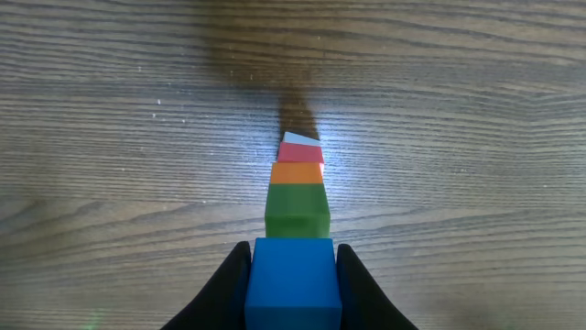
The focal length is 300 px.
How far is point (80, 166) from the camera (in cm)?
22.3
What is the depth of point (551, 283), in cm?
26.7
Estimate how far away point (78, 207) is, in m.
0.237
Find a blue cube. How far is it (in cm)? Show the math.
Pixel: (294, 302)
Edge pixels: (248, 284), (337, 284)
Size in the image = 337 - 248 = 89 px
Physical size ≈ 2.5 cm
Depth = focal length · physical size / size in the image = 300 · 2.5 / 89 = 8.4 cm
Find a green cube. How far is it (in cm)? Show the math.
Pixel: (298, 209)
Edge pixels: (265, 211), (329, 211)
Size in the image = 329 - 265 = 64 px
Physical size ≈ 2.6 cm
Depth = focal length · physical size / size in the image = 300 · 2.6 / 64 = 12.2 cm
